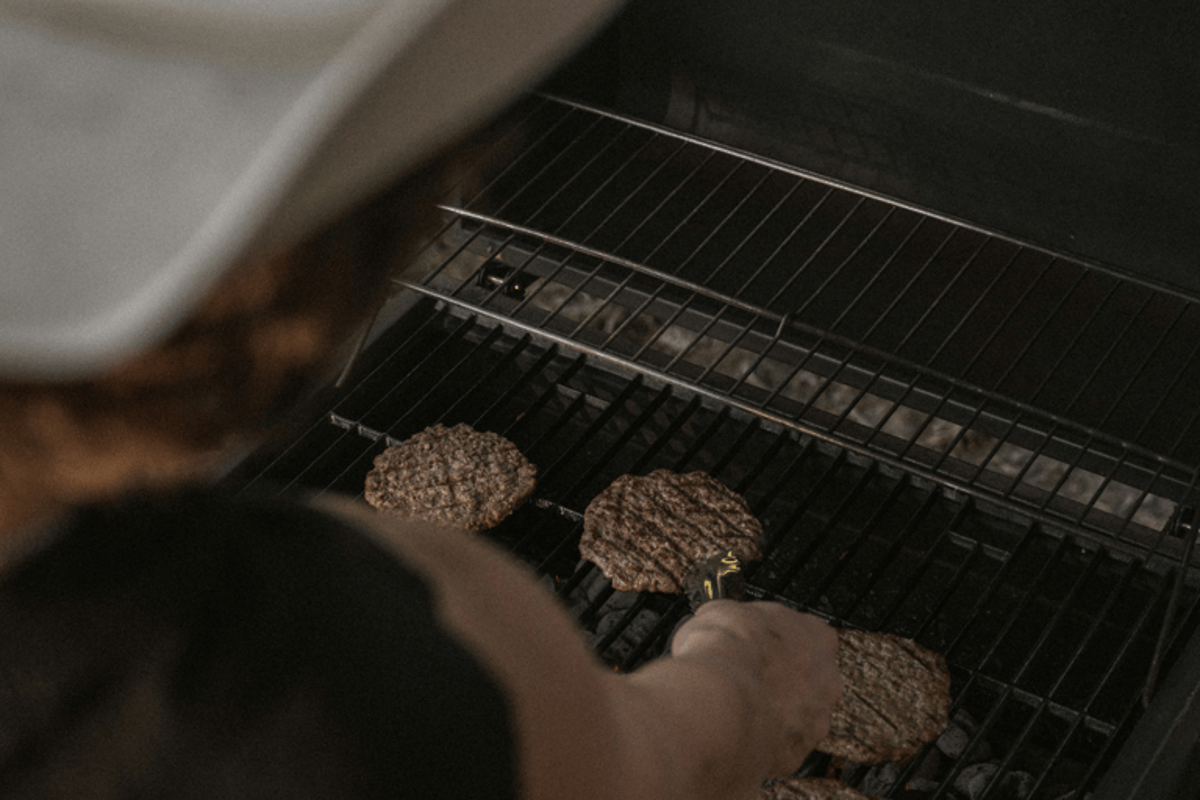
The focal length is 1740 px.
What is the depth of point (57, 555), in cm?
53.5
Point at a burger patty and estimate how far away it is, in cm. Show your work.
Position in the image: (664, 528)
Endpoints: (580, 541), (757, 519)
Size in pixels = sqrt((757 - 580)^2 + (541 - 519)^2) = 178 px
Physical size: about 11.0 cm
Depth = focal length * physical size / size in pixels = 1740 * 11.0 / 178 = 107.5 cm
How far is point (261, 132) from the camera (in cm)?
48.3
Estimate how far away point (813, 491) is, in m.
1.082
